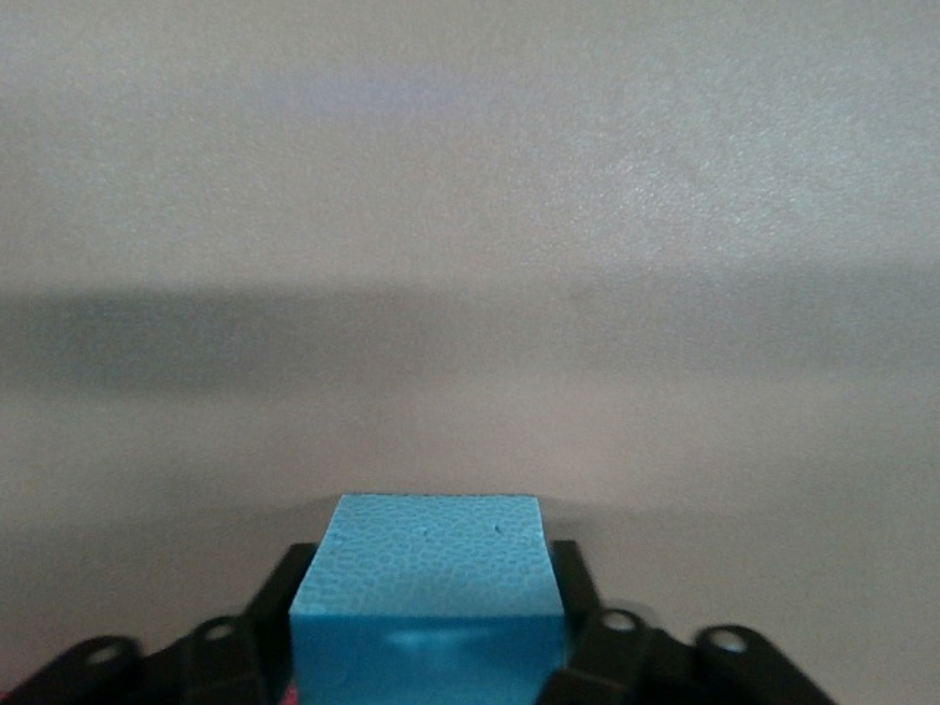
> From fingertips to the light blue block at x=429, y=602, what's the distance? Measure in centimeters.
Distance is 4.3 centimeters.
